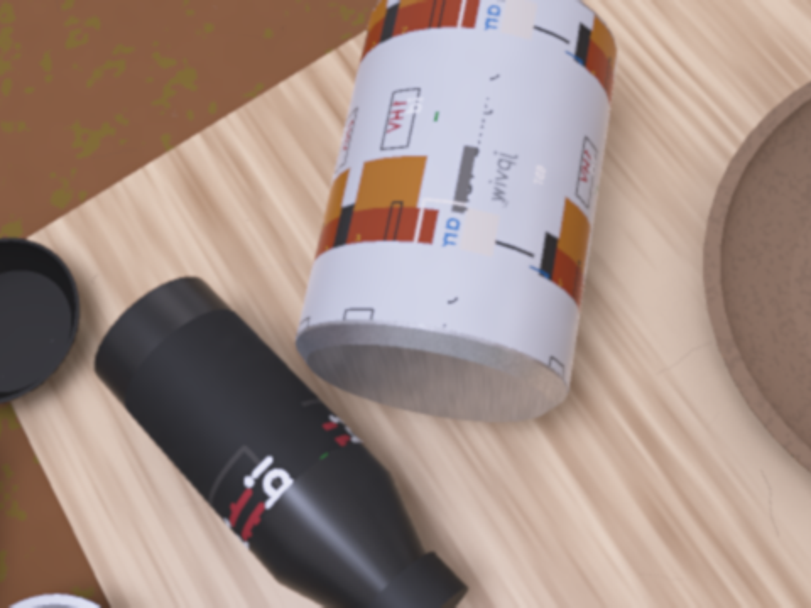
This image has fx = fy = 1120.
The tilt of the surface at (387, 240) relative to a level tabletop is 18°.
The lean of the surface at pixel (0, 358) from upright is 90°.
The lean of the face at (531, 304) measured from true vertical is 46°.
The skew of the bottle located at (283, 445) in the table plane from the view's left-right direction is 46°.
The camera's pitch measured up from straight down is 21°.
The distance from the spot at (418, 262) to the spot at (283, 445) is 6cm.
